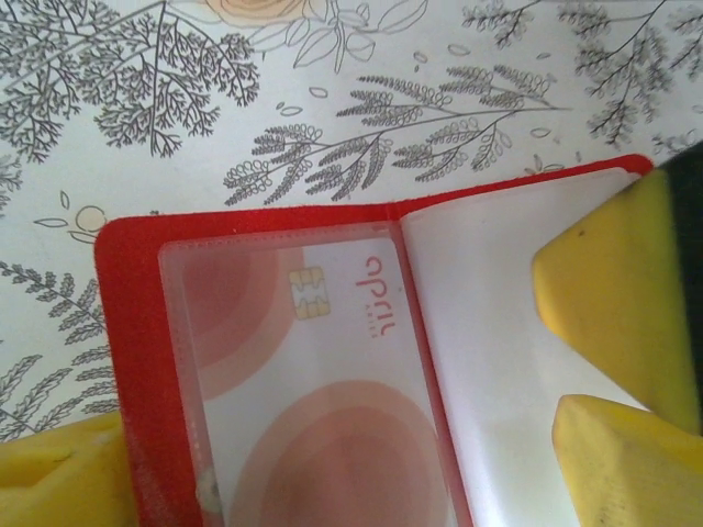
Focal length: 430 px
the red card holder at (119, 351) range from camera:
3 in
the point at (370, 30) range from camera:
5 in
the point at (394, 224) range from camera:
5 in
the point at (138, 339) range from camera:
3 in
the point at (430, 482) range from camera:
4 in
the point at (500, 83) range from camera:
5 in
